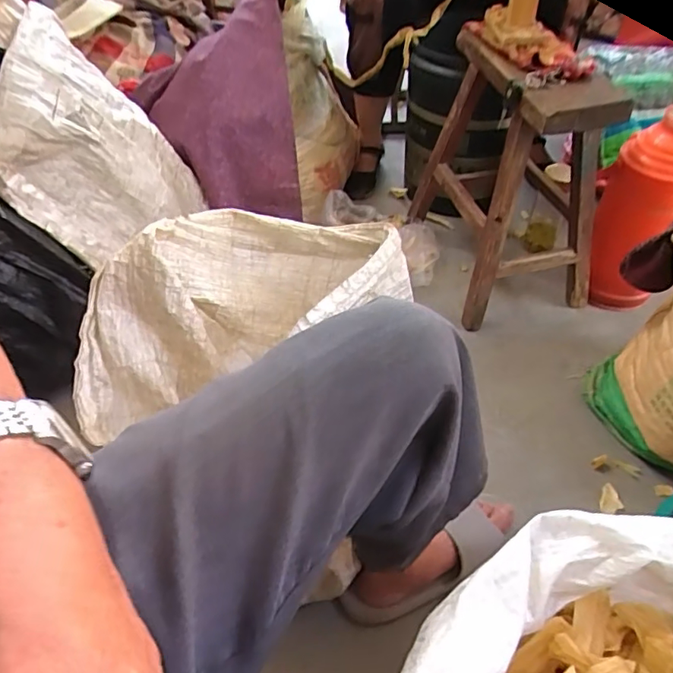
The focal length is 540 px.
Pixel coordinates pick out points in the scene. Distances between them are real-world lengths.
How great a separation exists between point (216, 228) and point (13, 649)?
50.4 centimetres

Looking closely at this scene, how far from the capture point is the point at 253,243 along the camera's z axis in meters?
0.649

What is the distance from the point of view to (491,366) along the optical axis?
1.030 meters

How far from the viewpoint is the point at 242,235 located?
2.114ft

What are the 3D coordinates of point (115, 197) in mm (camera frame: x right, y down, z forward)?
(-355, -224, 874)

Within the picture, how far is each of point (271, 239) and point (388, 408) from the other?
34.1 cm

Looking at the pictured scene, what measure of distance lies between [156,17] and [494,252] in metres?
1.381

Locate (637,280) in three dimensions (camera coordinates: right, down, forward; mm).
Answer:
(445, -83, 804)

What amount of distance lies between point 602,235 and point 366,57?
71.3cm

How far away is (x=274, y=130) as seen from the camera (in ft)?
3.566

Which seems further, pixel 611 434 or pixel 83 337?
pixel 611 434

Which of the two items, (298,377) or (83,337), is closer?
(298,377)

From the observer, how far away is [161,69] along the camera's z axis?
1.433 meters

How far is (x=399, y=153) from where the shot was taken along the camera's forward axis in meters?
1.653

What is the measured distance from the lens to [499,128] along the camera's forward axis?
108.0 cm

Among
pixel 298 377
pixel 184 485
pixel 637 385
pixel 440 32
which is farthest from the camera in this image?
pixel 440 32

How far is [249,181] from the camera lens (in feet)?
3.825

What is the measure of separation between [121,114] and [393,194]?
746 mm

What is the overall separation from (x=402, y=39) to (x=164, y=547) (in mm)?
1207

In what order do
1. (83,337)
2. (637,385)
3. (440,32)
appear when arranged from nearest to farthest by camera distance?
(83,337), (637,385), (440,32)

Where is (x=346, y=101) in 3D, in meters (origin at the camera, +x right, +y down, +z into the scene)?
(0.026, -0.593, 1.373)

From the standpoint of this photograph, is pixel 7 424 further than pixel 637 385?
No

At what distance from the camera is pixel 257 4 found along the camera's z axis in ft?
3.898
